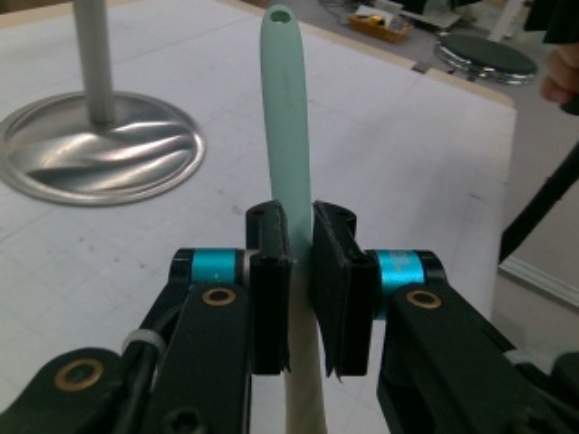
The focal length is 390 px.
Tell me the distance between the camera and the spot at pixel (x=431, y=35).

About 3243 mm.

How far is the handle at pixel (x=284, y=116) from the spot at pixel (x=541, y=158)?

About 2138 mm.

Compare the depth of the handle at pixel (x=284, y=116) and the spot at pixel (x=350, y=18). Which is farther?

The spot at pixel (x=350, y=18).

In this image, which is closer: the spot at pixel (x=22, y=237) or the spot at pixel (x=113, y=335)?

The spot at pixel (x=113, y=335).

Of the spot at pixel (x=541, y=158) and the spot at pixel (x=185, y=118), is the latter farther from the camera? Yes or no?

No.

